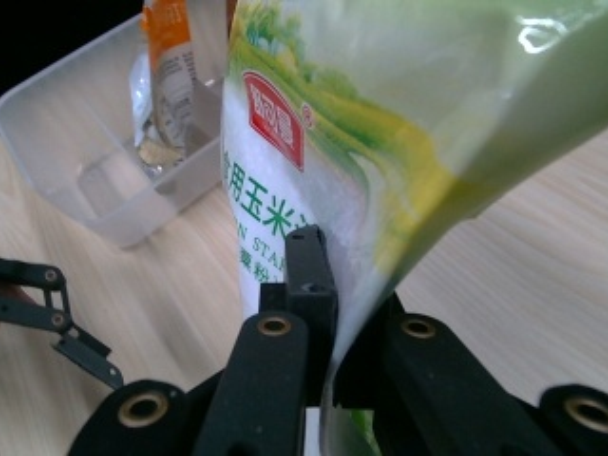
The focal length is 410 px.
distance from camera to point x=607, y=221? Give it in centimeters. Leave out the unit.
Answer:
28
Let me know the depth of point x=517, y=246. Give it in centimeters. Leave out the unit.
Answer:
28
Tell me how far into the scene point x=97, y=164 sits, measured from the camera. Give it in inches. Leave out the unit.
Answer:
16
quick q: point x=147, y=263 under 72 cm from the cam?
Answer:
yes
